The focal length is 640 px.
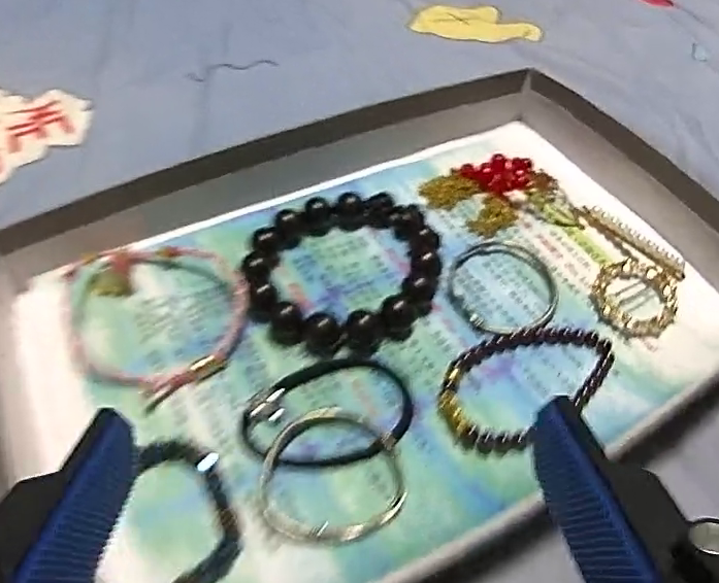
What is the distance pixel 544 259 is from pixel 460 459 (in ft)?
0.36

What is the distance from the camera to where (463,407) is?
0.22 meters

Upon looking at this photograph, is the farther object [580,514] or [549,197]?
[549,197]

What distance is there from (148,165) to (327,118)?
101 mm

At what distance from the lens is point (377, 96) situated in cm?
36.2

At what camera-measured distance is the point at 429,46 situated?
410 mm

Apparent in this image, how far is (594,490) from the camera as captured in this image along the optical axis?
0.09 m

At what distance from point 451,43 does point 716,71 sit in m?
0.22

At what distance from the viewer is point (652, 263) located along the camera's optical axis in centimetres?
27.2

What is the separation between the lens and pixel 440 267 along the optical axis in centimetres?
26.1

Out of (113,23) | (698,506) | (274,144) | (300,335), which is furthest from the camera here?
(113,23)

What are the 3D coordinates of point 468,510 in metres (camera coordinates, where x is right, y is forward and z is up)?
(0.035, 0.195, -0.071)

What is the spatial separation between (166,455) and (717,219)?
0.811 feet

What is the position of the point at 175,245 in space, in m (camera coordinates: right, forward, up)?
(-0.081, 0.272, 0.020)

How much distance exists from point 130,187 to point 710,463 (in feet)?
0.84

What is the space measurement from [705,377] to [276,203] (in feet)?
0.66

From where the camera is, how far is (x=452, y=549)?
0.15 metres

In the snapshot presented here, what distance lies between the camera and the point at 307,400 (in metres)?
0.22

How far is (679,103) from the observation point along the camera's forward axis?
0.38m

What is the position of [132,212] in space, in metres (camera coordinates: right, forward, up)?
(-0.098, 0.262, 0.033)

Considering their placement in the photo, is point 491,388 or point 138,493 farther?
point 491,388

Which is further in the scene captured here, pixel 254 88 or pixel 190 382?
pixel 254 88

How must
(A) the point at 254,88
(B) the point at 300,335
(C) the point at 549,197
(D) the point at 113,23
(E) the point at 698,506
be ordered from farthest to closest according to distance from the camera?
(D) the point at 113,23, (A) the point at 254,88, (C) the point at 549,197, (B) the point at 300,335, (E) the point at 698,506
